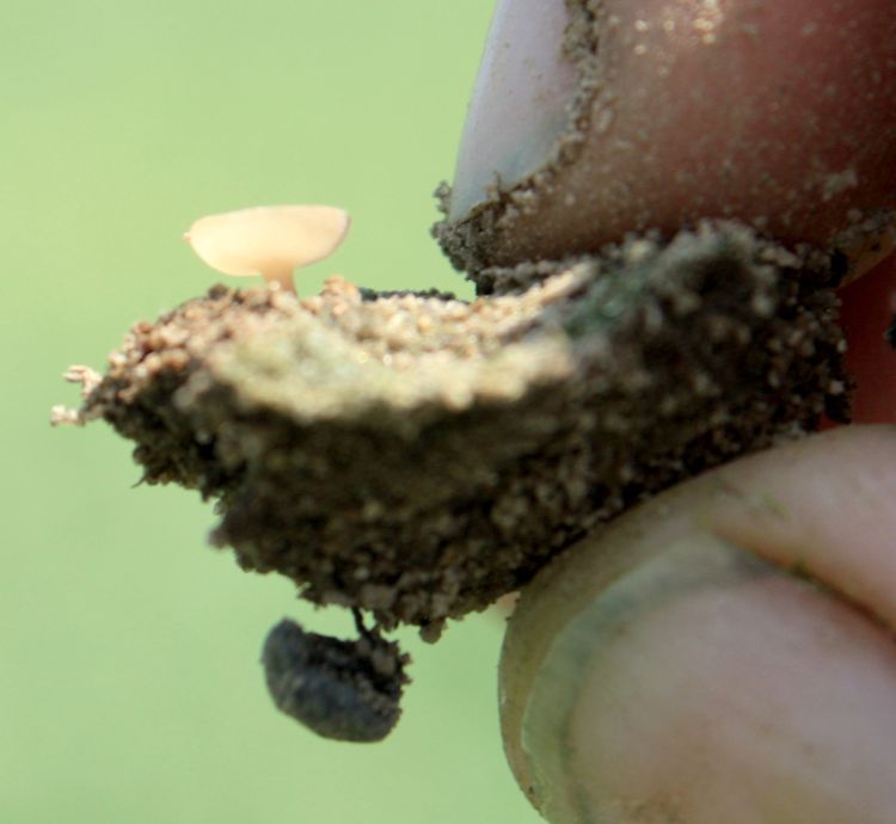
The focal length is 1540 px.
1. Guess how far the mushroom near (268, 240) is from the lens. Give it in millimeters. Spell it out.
sixty-two millimetres
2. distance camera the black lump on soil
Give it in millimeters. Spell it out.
fifty-eight millimetres
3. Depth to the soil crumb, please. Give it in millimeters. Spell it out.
fifty-two millimetres
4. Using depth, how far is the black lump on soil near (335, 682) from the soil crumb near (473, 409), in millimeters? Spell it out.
thirteen millimetres
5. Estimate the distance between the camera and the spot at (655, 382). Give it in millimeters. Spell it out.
fifty-six millimetres
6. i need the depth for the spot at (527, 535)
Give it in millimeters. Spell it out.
fifty-eight millimetres
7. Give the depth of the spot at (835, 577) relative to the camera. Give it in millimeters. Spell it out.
fifty-nine millimetres
